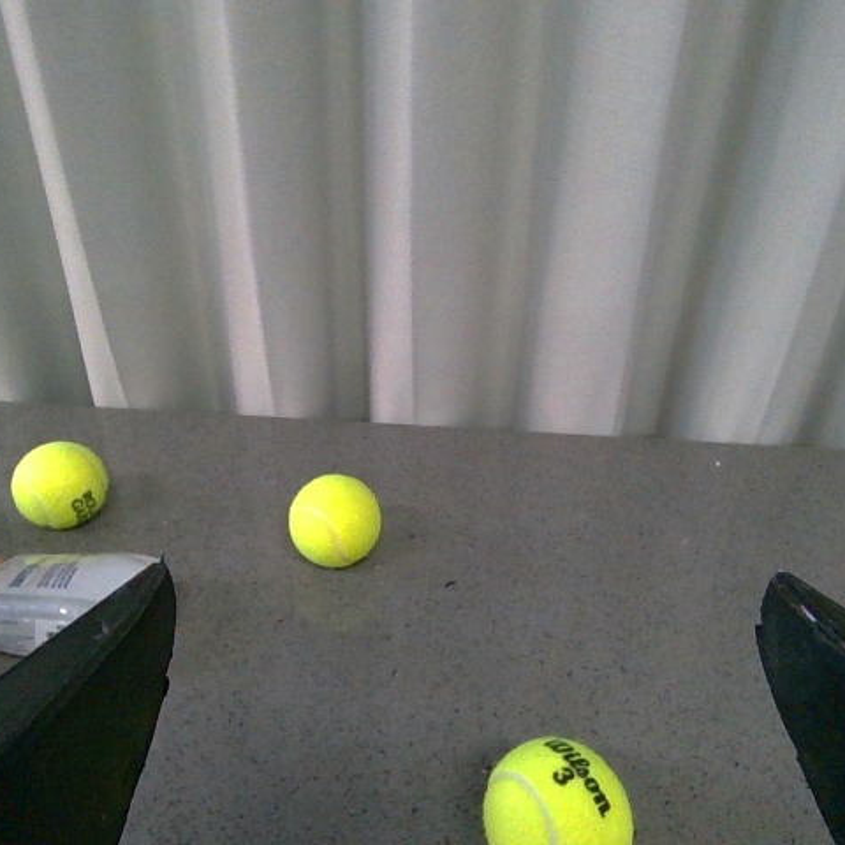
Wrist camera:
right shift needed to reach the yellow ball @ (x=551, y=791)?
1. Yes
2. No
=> 1
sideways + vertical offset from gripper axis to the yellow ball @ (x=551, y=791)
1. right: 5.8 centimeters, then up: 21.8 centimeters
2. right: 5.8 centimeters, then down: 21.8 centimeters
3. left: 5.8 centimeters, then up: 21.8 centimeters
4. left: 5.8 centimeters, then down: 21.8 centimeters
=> 2
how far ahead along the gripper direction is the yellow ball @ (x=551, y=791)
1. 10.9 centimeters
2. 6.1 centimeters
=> 1
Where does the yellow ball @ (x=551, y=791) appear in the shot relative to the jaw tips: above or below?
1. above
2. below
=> 2
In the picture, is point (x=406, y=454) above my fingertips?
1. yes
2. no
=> 1
